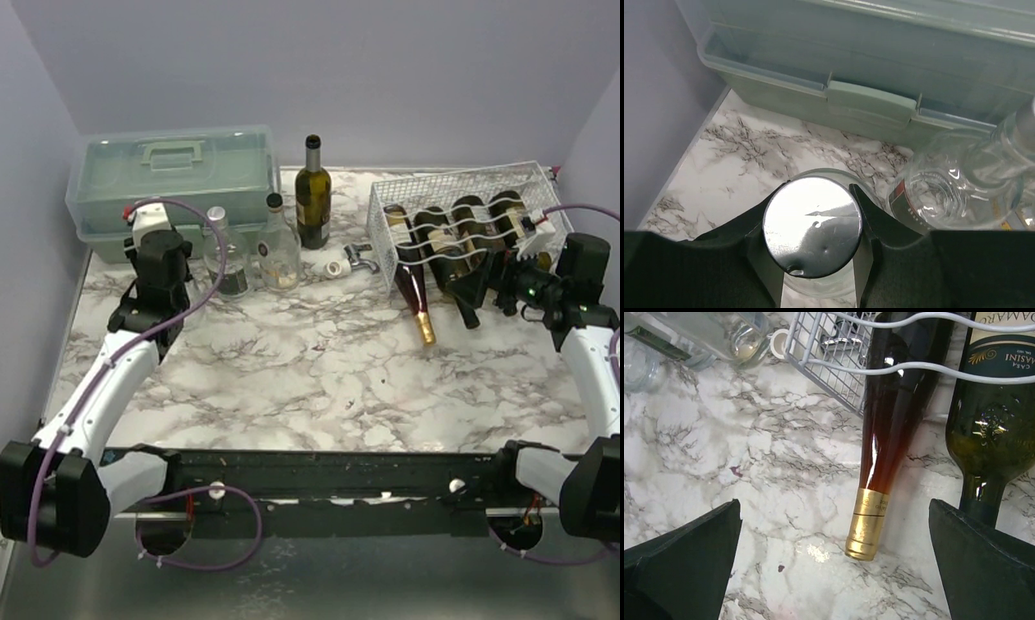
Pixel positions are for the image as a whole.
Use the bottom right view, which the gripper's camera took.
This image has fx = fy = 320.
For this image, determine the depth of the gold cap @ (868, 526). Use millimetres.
Depth: 282 mm.
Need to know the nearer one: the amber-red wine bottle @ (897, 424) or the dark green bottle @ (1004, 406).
Should be the dark green bottle.
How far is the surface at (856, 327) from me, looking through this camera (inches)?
The camera is 14.8 in from the surface at (856, 327).
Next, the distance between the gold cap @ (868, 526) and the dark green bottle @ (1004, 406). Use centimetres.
I get 14.4 cm.
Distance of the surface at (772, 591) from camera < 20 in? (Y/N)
Y
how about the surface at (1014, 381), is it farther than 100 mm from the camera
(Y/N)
Y
